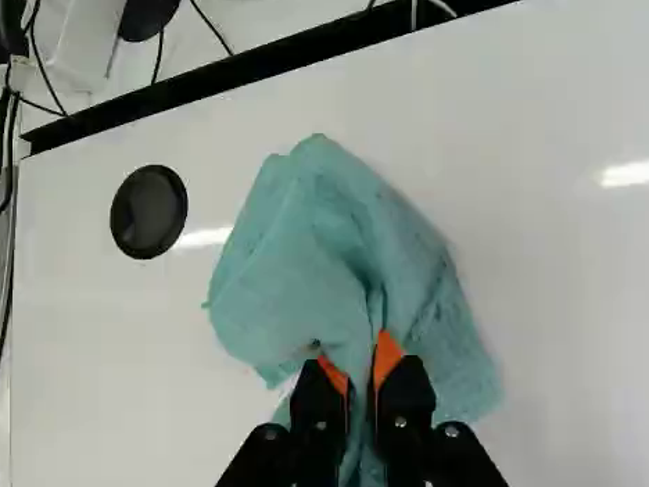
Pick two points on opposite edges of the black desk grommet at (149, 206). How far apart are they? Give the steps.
Actual size ~ 8.9 cm
Edges: (149, 165), (149, 258)
Size in the image = 258 - 165 = 93 px
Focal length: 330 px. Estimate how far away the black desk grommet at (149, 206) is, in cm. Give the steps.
Distance = focal length * actual size / size in the image = 330 * 8.9 / 93 = 31.6 cm
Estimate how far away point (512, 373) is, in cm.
21.4
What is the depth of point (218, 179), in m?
0.290
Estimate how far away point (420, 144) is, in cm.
24.4
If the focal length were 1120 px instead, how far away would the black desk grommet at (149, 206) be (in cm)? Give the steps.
Distance = focal length * actual size / size in the image = 1120 * 8.9 / 93 = 107.2 cm
